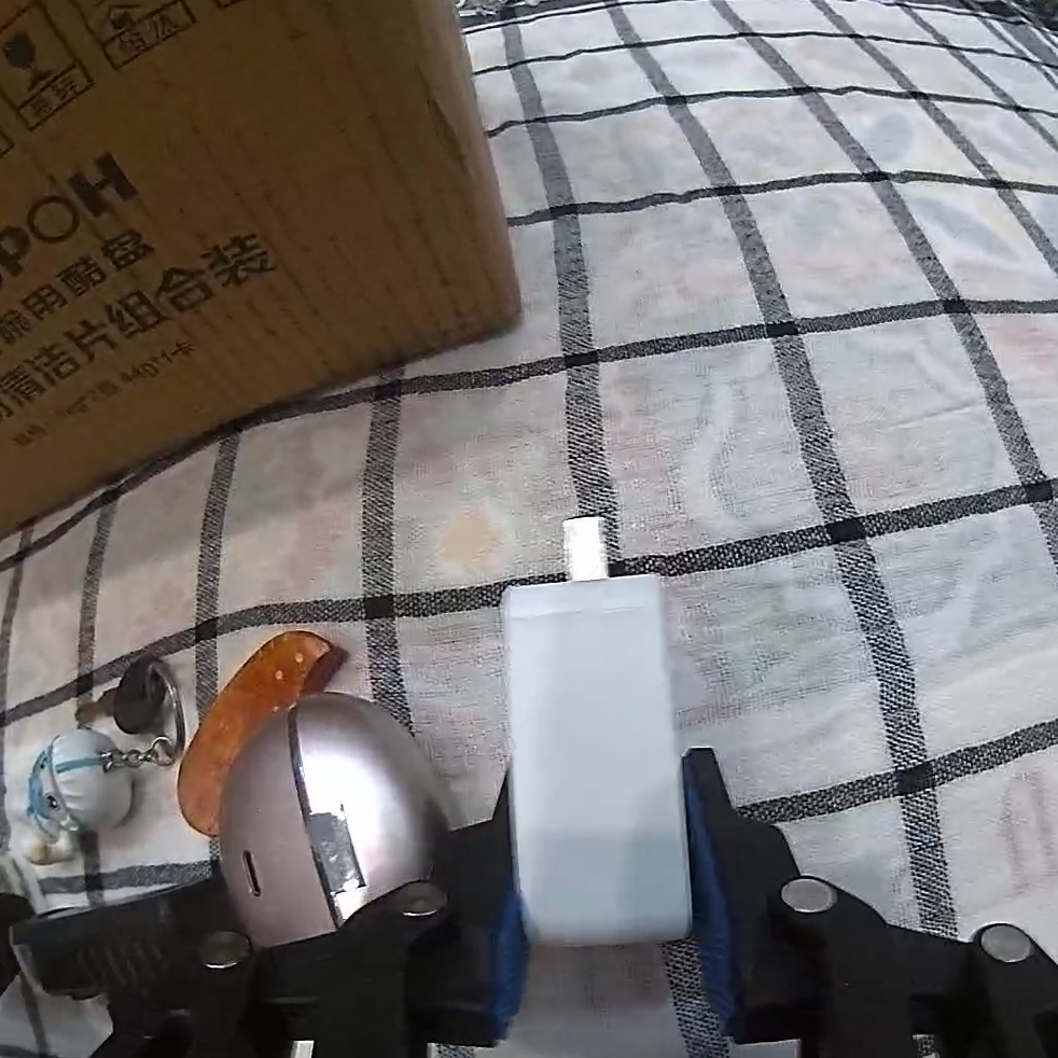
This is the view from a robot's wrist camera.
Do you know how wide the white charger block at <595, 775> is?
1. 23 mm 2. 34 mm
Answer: 1
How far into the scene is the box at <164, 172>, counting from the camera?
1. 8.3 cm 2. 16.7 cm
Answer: 1
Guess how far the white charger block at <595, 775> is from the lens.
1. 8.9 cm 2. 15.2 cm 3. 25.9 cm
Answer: 1
